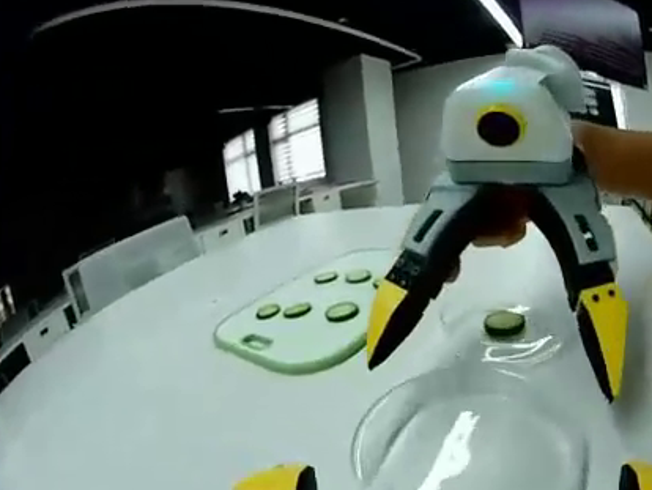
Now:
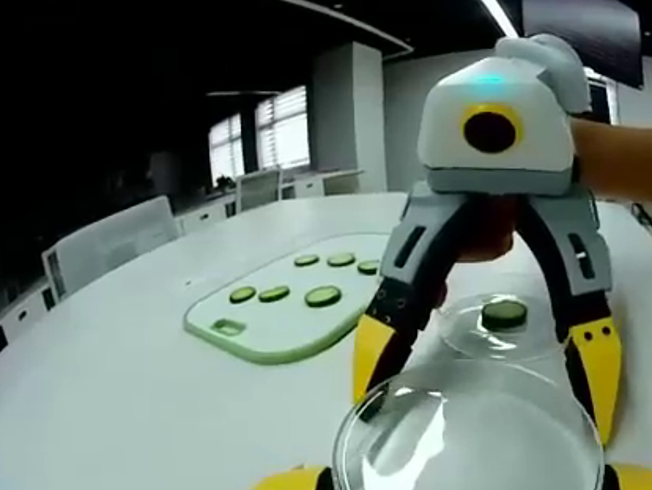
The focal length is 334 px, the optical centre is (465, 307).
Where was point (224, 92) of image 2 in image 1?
[236, 108]
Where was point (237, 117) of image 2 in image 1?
[250, 132]
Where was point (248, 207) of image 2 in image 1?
[266, 221]
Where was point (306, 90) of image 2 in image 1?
[318, 103]
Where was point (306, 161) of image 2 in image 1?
[322, 173]
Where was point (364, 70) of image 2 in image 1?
[374, 81]
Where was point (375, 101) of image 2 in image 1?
[387, 112]
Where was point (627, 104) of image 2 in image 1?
[632, 103]
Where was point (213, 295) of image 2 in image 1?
[240, 312]
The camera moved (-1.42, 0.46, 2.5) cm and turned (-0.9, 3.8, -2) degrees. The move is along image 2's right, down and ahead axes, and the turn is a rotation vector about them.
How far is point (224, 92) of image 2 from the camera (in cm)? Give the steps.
Match in image 1: (236, 108)
Lens distortion: too large to triangulate
Depth ≈ 308.1 cm
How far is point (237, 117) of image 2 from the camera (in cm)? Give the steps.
Match in image 1: (250, 132)
Lens distortion: too large to triangulate
Depth ≈ 410.0 cm
